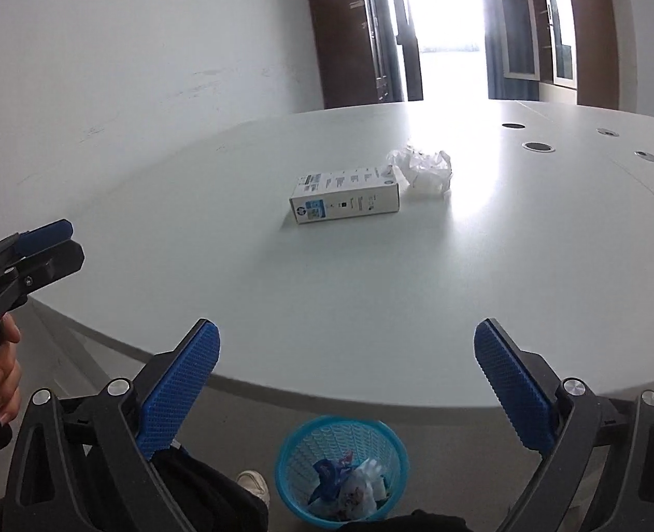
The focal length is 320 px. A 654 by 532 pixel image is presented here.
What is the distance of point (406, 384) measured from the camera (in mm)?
168

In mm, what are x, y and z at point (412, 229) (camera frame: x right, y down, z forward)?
(84, -35, 305)

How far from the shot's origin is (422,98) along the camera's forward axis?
3.07 metres

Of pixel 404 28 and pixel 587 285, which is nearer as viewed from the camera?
pixel 587 285

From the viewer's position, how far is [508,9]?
6.414 feet

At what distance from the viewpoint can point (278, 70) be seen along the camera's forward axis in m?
1.65

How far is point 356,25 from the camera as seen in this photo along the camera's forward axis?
191.3 centimetres

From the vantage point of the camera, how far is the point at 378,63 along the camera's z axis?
2168mm

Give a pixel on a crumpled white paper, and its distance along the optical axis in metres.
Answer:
(424, 171), 0.341 metres

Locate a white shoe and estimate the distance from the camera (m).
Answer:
(253, 482), 0.710 m

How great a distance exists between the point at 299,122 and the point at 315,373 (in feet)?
3.18

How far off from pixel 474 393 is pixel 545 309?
0.289 feet

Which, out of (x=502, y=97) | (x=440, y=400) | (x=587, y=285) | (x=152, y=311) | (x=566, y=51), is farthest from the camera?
(x=502, y=97)

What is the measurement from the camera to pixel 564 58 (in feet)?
5.15

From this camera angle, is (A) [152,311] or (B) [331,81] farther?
(B) [331,81]

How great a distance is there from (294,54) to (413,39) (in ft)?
5.79

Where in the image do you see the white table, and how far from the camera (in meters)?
(530,269), 0.221 meters

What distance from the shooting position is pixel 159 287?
295 mm

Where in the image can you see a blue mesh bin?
[297,451]

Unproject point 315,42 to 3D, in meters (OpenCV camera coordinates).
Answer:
(-0.121, -1.771, 2.090)

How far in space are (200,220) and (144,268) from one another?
0.390ft
